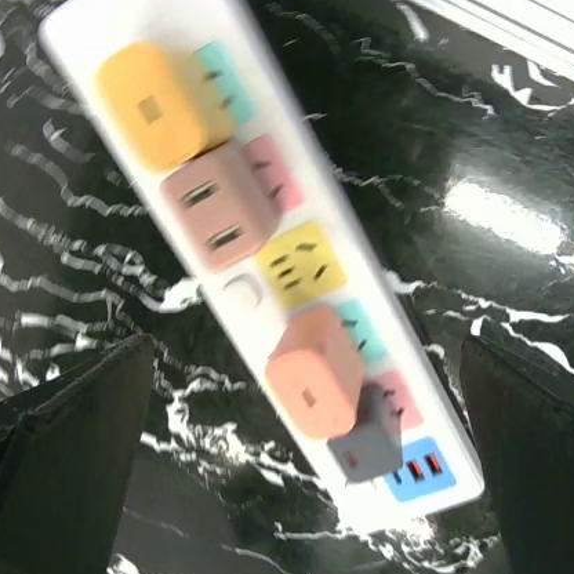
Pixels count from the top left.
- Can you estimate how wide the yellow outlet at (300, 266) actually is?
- Around 1.3 inches across.
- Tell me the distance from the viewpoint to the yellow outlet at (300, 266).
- Close to 9.7 inches.
